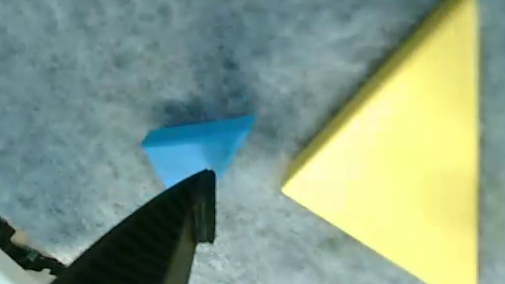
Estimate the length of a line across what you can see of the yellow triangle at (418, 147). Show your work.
True size ≈ 4.1 cm
Edge pixels: (307, 146), (479, 148)
Apparent size = √((479 − 307)² + (148 − 146)²) = 172 px
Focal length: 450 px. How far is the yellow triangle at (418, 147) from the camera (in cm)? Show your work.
Depth = focal length × true size ÷ apparent size = 450 × 4.1 ÷ 172 = 10.7 cm
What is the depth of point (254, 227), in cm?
14.6
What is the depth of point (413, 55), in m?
0.096
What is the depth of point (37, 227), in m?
0.177
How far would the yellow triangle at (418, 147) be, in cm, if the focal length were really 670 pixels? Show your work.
Depth = focal length × true size ÷ apparent size = 670 × 4.1 ÷ 172 = 16.0 cm
